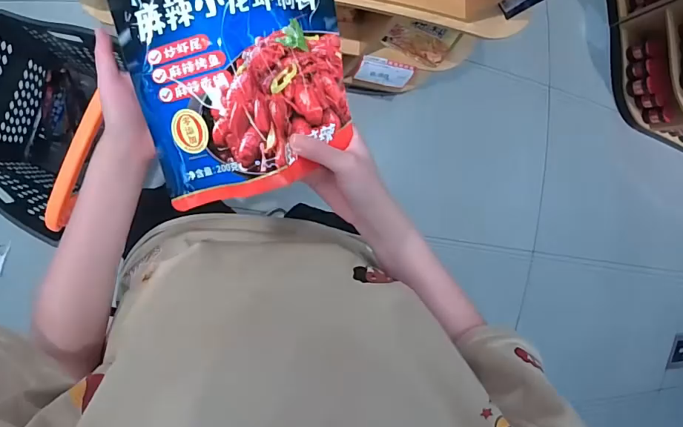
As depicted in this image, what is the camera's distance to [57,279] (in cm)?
32.1

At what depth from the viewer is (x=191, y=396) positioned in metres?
0.20

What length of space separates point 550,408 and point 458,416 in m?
0.08

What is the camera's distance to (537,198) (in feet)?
5.45

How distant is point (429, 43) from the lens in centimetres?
101.6

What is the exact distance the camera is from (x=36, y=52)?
962 mm

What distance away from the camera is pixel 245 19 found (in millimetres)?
308

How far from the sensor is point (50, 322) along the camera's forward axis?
12.37 inches

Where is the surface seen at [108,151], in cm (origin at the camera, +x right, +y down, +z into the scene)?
(-18.8, -5.1, 33.5)

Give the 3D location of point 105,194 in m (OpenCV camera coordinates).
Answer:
(-0.191, -0.015, 0.336)

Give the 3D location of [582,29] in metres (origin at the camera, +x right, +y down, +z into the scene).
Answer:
(1.088, -0.740, 1.650)

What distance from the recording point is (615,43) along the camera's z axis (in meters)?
1.68

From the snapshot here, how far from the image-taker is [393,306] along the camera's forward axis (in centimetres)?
34.2
